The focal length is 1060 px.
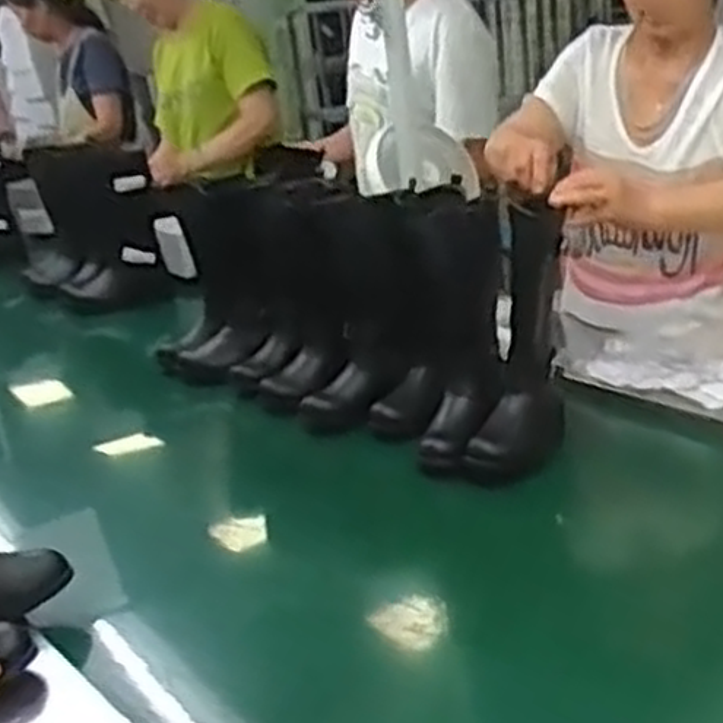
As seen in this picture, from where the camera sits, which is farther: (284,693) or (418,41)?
(418,41)

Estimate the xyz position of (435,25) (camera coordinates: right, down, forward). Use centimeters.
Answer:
(15.4, -64.4, 220.6)

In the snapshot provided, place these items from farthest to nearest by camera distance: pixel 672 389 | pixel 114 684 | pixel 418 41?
pixel 418 41 > pixel 672 389 > pixel 114 684

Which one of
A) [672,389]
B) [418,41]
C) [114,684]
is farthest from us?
[418,41]

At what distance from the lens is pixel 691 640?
1.979 m

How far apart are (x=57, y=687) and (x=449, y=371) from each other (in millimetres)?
720

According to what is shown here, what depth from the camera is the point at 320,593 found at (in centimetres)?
180.8

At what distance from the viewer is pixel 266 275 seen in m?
1.802

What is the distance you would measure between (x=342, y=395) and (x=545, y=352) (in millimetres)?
344

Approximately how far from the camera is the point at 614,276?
5.754ft

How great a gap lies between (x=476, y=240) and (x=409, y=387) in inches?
9.01

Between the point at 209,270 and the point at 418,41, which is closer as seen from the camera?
the point at 209,270

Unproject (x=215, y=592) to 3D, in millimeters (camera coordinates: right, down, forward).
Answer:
(-241, 382, 1756)

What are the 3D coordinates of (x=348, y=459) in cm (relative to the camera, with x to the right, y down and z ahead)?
(-1.9, 14.7, 159.3)

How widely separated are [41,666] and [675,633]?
1.382 metres

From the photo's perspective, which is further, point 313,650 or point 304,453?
point 313,650

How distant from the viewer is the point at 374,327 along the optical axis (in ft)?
5.213

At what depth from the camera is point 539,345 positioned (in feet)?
4.507

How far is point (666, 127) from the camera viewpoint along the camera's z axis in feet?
5.426

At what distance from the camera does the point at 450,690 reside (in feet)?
6.482

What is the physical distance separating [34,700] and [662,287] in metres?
1.159

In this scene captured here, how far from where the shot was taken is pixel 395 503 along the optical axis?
1723 millimetres

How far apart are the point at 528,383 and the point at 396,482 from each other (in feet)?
1.263
